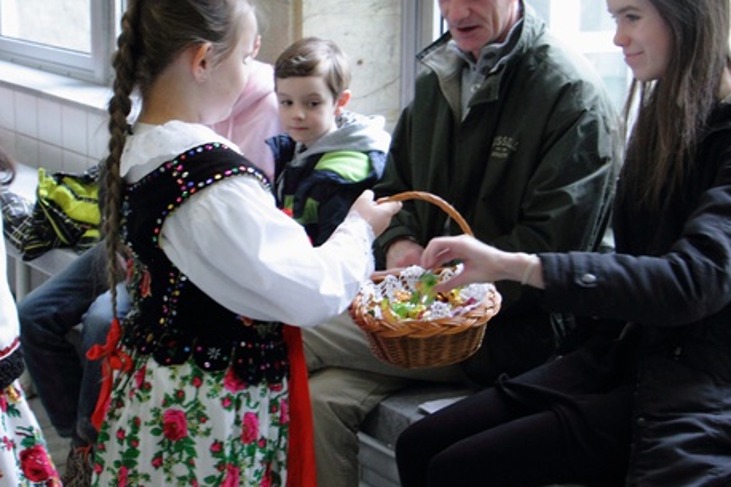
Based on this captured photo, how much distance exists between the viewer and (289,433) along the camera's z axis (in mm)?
2152

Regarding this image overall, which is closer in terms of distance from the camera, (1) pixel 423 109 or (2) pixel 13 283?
(1) pixel 423 109

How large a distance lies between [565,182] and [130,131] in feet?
3.23

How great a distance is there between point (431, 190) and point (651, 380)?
0.79 metres

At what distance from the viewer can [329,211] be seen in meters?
3.05

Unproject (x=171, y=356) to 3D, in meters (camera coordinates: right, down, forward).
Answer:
(-0.32, 0.19, 2.03)

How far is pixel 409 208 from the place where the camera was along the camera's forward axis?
294cm

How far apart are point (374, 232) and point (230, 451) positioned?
1.45 ft

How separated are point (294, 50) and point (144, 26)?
45.8 inches

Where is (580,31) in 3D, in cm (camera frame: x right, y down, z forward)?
(58, -58, 338)

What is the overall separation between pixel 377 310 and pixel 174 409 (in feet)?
1.70

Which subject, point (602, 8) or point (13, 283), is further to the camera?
point (13, 283)

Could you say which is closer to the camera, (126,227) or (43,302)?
(126,227)

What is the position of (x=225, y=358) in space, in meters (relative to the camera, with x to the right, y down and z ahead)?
(-0.23, 0.19, 2.04)

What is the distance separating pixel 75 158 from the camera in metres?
4.94

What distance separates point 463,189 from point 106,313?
3.71ft

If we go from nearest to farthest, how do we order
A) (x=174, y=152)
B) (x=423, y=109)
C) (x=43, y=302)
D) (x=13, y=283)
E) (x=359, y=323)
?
(x=174, y=152) → (x=359, y=323) → (x=423, y=109) → (x=43, y=302) → (x=13, y=283)

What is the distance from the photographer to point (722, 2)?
2.28 m

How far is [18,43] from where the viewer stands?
235 inches

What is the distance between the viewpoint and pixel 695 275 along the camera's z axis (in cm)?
204

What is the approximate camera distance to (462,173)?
9.12 feet

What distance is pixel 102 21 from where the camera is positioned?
5149 millimetres

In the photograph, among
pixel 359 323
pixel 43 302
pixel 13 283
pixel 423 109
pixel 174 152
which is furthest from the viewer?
pixel 13 283
